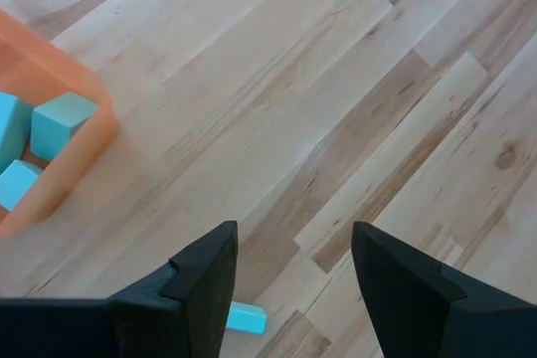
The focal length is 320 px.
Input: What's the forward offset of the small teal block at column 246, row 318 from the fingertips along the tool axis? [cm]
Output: Around 9.7 cm forward.
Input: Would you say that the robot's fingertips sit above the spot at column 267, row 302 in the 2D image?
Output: Yes.
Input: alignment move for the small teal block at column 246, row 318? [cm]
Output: 2.9 cm left and 12.6 cm down should do it.
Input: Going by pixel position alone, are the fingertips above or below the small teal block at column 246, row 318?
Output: The fingertips appear above the small teal block at column 246, row 318 in the picture.
